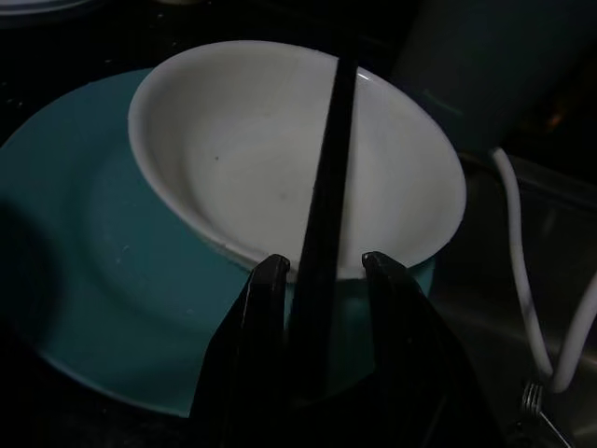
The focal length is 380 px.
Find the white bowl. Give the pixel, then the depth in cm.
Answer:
(279, 158), 20.8 cm

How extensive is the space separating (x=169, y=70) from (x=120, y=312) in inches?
4.23

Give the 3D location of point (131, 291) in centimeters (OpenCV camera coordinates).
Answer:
(-7.1, 3.1, 16.1)

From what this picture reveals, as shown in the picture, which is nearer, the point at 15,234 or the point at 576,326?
the point at 15,234

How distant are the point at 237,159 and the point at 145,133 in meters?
0.06

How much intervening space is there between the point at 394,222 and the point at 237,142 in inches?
3.69

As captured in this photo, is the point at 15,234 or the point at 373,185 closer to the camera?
the point at 15,234

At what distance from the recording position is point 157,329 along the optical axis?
154 mm

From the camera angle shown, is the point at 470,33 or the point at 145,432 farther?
the point at 470,33

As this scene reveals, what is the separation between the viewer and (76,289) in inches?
6.03

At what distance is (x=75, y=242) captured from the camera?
0.17 metres

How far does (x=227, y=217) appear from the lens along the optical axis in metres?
0.18

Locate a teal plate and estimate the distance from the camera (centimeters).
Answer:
(85, 280), 15.7 centimeters

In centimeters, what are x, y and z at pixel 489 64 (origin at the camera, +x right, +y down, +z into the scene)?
(12.2, -10.0, 24.4)

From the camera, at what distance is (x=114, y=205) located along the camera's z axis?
0.601 feet

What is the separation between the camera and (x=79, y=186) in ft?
0.60

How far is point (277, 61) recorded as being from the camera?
7.97 inches

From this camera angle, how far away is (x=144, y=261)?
0.560 ft

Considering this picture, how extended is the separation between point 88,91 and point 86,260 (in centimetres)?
10.2
